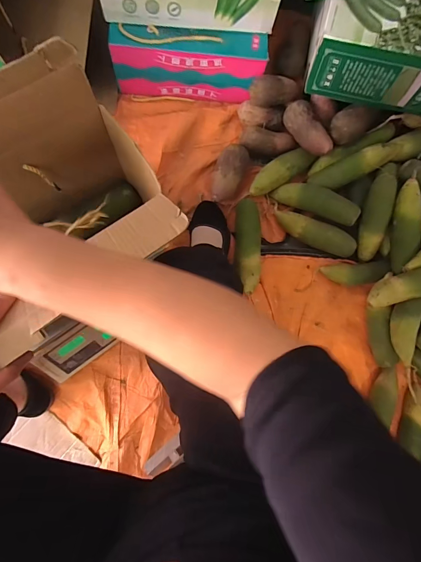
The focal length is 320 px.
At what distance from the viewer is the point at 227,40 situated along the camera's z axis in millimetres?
690

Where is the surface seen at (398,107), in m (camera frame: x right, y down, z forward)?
(0.390, -0.359, 0.666)

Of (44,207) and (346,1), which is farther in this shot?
(346,1)

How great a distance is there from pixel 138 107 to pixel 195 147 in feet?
0.61

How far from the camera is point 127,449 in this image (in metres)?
0.67

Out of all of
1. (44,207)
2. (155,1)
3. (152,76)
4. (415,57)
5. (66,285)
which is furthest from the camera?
(152,76)

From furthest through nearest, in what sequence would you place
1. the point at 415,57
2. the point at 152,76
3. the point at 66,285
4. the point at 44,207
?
the point at 152,76
the point at 415,57
the point at 44,207
the point at 66,285

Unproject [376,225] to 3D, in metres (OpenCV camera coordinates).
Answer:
(0.373, -0.124, 0.721)

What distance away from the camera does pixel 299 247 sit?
768 mm

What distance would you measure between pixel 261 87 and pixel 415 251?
19.35 inches

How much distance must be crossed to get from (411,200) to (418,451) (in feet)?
1.74

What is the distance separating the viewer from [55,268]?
0.669 feet

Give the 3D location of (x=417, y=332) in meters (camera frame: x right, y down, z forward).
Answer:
(0.436, 0.108, 0.674)

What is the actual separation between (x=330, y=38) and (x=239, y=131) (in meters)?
0.29

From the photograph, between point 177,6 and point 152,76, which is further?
point 152,76

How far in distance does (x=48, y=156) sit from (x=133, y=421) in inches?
20.76

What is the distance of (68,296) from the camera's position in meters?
0.21

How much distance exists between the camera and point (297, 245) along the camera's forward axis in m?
0.77

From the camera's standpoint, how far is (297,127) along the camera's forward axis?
0.72 meters

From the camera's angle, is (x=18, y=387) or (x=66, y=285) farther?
(x=18, y=387)

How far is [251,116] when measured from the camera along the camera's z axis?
0.76 meters

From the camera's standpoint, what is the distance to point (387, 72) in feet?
1.95

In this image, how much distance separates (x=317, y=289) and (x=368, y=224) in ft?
0.60
